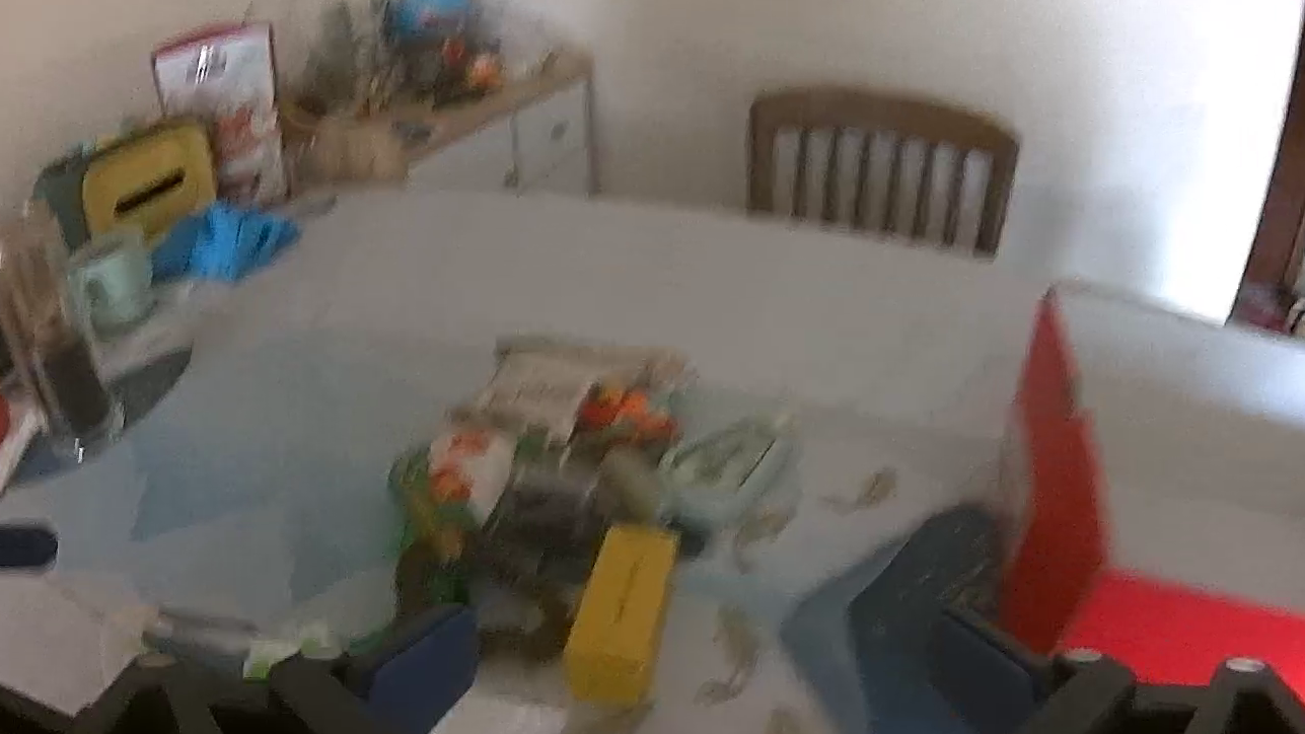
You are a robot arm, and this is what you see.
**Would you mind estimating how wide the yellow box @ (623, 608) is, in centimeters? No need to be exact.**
Around 3 cm, I'd say.

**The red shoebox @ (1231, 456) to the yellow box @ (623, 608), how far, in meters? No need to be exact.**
Roughly 0.36 m in a straight line.

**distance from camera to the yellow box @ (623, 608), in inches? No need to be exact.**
It's 11 in away.

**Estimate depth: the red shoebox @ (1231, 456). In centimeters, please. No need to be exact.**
37 cm, roughly.

